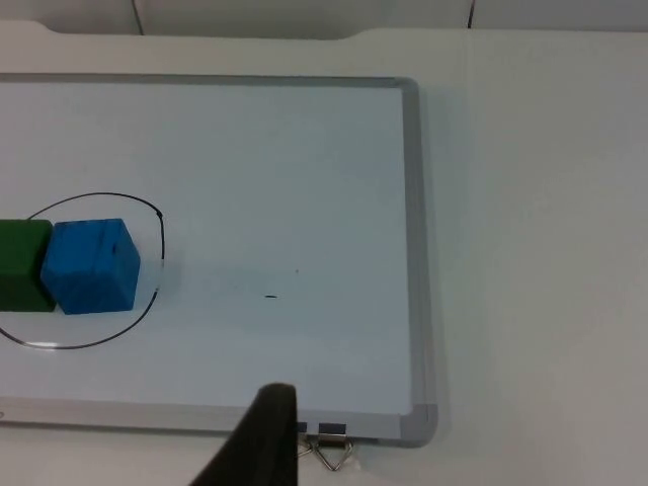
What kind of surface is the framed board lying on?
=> It is lying on a plain, off-white surface.
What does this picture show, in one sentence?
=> It shows a green block and a blue block side by side on a whiteboard, inside a thin dark loop.
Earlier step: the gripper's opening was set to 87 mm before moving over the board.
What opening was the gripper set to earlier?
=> 87 mm
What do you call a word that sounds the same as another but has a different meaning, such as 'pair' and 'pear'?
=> It is called a homophone.
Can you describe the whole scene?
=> A whiteboard with a grey frame lies on a pale surface, with a green block and a blue block next to each other on its left side. A thin dark loop surrounds the blocks, and a small metal ring hangs from the board's near edge. A dark gripper part pokes in at the bottom of the view.
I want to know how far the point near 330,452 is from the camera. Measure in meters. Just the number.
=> 0.401
